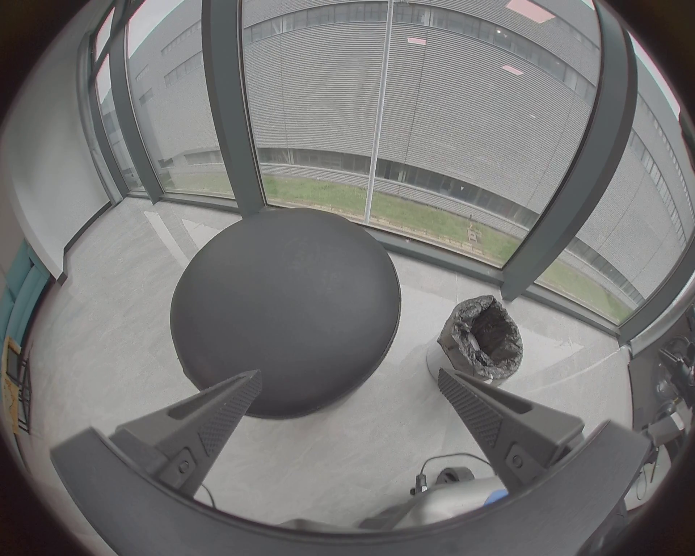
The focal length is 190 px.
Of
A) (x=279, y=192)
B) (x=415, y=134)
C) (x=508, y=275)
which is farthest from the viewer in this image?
(x=279, y=192)

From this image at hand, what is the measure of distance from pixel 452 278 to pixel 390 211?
16.85 inches

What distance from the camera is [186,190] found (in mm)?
1146

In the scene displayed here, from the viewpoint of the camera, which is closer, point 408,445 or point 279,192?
point 408,445

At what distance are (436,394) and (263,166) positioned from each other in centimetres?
126.5

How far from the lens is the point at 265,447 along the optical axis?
0.402 meters

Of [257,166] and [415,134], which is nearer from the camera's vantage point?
[415,134]

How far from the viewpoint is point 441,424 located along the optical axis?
1.524ft

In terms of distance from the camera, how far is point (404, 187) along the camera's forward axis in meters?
0.742

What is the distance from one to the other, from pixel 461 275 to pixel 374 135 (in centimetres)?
73.5

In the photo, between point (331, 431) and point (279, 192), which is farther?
point (279, 192)

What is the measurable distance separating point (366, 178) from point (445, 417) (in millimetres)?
962

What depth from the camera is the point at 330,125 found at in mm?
633

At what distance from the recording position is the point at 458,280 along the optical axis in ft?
2.673

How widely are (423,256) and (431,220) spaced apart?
0.569 ft

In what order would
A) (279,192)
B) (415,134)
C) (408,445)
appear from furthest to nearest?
1. (279,192)
2. (415,134)
3. (408,445)

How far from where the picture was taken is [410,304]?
0.724 metres

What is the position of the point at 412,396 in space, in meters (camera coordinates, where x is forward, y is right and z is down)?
(0.518, 0.203, 0.366)

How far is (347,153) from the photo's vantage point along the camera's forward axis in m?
0.708

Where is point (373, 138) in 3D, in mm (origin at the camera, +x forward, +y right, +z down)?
(633, 102, -560)

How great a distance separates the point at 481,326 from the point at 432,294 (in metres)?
0.269

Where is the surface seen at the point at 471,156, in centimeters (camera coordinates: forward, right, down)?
(55.1, 46.3, -46.5)

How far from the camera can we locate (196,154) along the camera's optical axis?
0.876 m
